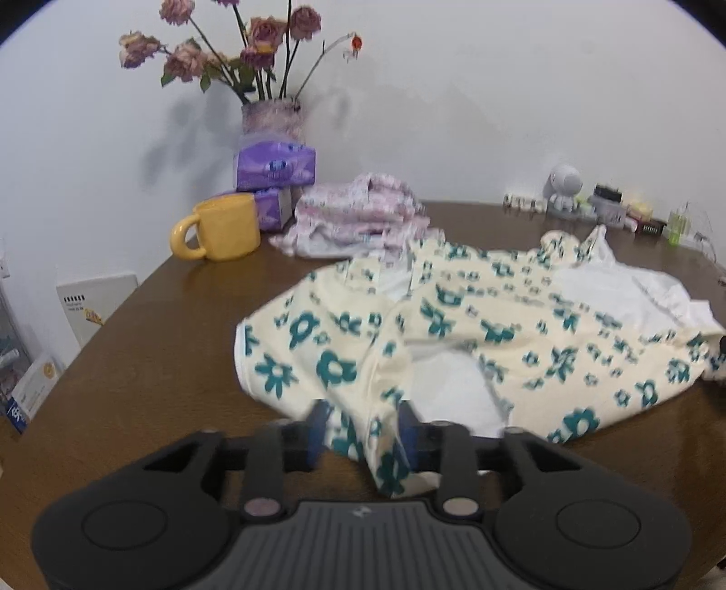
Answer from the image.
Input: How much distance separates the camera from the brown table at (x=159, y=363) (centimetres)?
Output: That's 26cm.
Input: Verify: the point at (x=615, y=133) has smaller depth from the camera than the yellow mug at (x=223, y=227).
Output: no
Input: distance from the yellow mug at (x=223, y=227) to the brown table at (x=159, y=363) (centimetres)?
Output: Around 24cm.
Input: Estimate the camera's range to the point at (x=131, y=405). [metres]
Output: Roughly 0.22m from the viewpoint.
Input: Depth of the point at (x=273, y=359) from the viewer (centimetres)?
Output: Roughly 23cm from the viewpoint.
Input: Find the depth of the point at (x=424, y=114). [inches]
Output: Its depth is about 25in.
